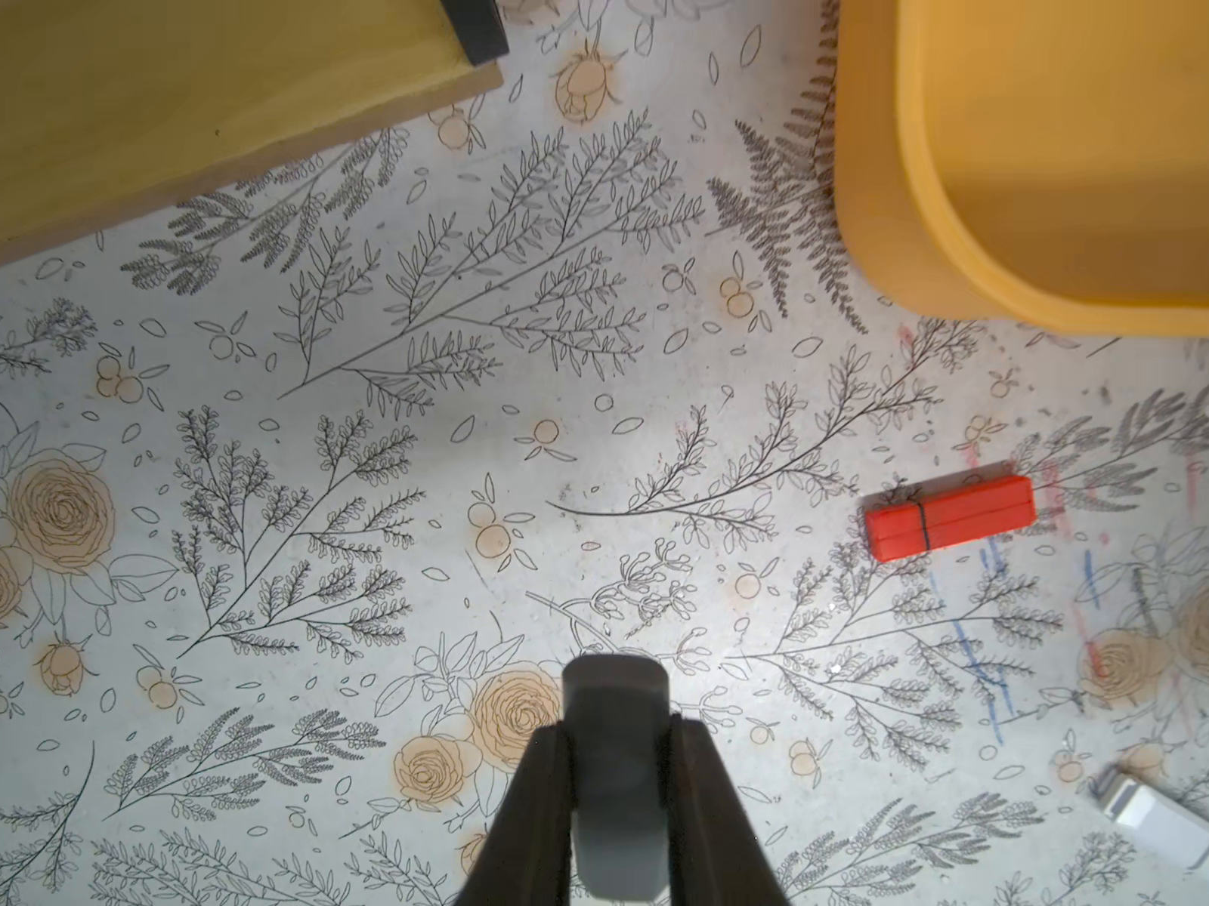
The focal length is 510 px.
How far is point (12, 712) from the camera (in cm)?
19.3
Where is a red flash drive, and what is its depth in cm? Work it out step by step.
Pixel: (992, 507)
Edges: (869, 539), (1033, 497)
Apparent span = sqrt((1033 - 869)**2 + (539 - 497)**2) = 169 px
Actual span ~ 5.6 cm
Depth = focal length * actual span / apparent span = 510 * 5.6 / 169 = 16.9 cm
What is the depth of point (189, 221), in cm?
17.2
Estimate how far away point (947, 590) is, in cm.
18.5
